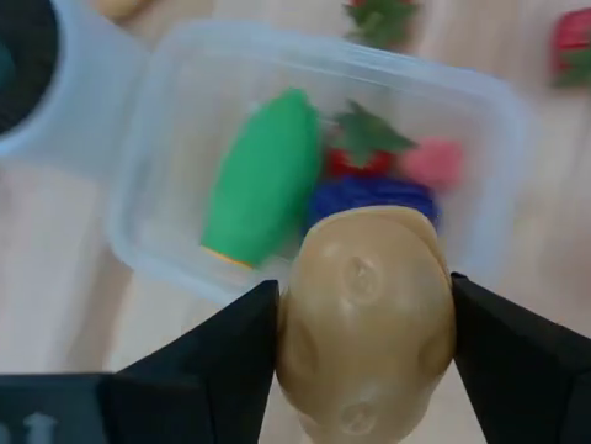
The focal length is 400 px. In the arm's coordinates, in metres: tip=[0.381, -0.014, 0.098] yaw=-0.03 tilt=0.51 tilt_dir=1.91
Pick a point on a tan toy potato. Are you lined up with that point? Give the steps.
Tan toy potato: pixel (367, 323)
Spot straight below the gripper: (359, 296)
Offset right in the picture ≈ 0.004 m
Offset up in the picture ≈ -0.005 m
Picture right, in the arm's axes = (cos(yaw), sin(yaw)) = (cos(-0.03), sin(-0.03)) = (1.000, -0.030)
Picture up, in the arm's axes = (-sin(yaw), cos(yaw)) = (0.030, 1.000)
Move = offset right × picture right + offset up × picture up = 0.004 × (1.000, -0.030) + (-0.005) × (0.030, 1.000) = (0.004, -0.005) m
Goal = tip + move = (0.381, -0.014) + (0.004, -0.005) = (0.385, -0.019) m
Length of the move = √(0.004² + (-0.005)²) = 0.006 m
Lined up (within 0.02 m)? 0.006 < 0.02, so yes
